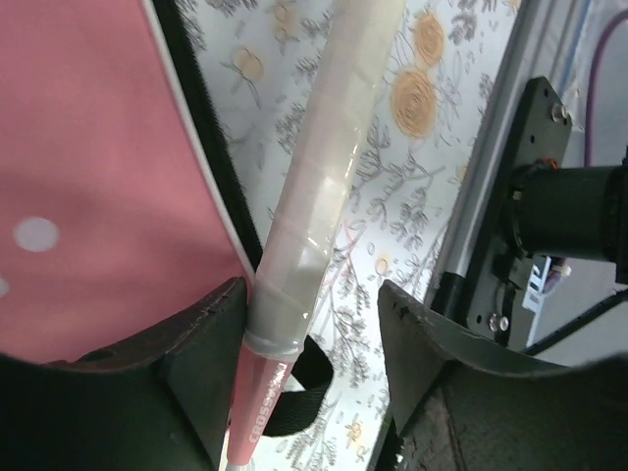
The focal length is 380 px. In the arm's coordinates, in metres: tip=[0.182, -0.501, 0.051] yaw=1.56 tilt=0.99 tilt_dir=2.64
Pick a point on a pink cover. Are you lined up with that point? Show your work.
Pink cover: at (114, 235)
Where the gripper would land if it went straight down: (310, 288)
Offset right in the image ≈ -0.065 m
Offset up in the image ≈ 0.021 m
Image right, in the arm's axes = (cos(yaw), sin(yaw)) = (cos(1.56), sin(1.56)) = (0.011, 1.000)
Image up, in the arm's axes = (-sin(yaw), cos(yaw)) = (-1.000, 0.011)
Move = offset right × image right + offset up × image up = -0.065 × (0.011, 1.000) + 0.021 × (-1.000, 0.011) = (-0.022, -0.065) m
New position = tip + move = (0.182, -0.501) + (-0.022, -0.065) = (0.160, -0.566) m
Distance to move = √((-0.022)² + (-0.065)²) = 0.069 m
Lined up (within 0.02 m)? 0.069 ≥ 0.02, so no
